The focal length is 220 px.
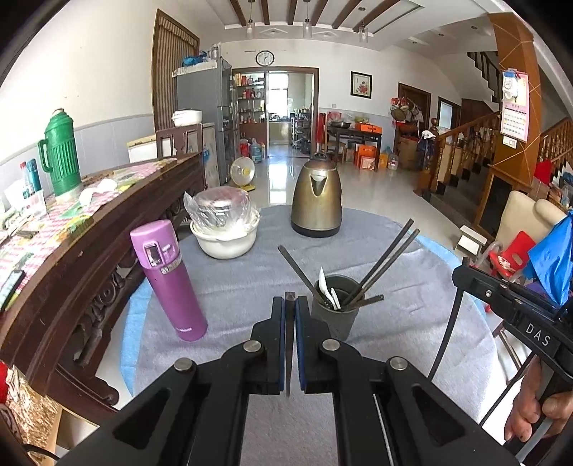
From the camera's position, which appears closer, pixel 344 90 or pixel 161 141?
pixel 161 141

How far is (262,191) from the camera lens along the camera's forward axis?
2.67 metres

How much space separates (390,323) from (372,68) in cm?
505.4

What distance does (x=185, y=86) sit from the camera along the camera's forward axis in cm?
206.4

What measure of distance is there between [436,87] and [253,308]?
5.96m

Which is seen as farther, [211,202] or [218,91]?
[218,91]

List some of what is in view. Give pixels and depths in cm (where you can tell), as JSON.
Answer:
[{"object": "dark chopstick", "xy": [288, 344]}, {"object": "dark grey utensil cup", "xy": [335, 315], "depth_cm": 29.7}, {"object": "brass kettle", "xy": [317, 199], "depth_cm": 57.9}, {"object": "green thermos", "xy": [60, 157]}, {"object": "dark wooden sideboard", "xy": [72, 258]}, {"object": "wrapped pot", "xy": [225, 229], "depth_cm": 48.8}]

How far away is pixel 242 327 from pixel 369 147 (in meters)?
4.25

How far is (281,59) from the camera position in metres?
3.18

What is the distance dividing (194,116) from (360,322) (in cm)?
231.8

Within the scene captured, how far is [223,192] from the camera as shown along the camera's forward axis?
1.675 feet

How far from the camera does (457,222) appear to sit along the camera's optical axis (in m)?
2.03

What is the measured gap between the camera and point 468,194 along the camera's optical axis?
2.13 metres

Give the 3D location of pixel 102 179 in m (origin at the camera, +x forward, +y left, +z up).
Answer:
(0.622, 0.732, 0.268)

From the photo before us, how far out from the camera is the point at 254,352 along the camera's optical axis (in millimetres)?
74

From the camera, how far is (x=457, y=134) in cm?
211.2

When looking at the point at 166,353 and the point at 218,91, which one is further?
the point at 218,91

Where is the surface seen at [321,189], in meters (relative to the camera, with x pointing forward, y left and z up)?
(0.566, -0.094, 0.150)
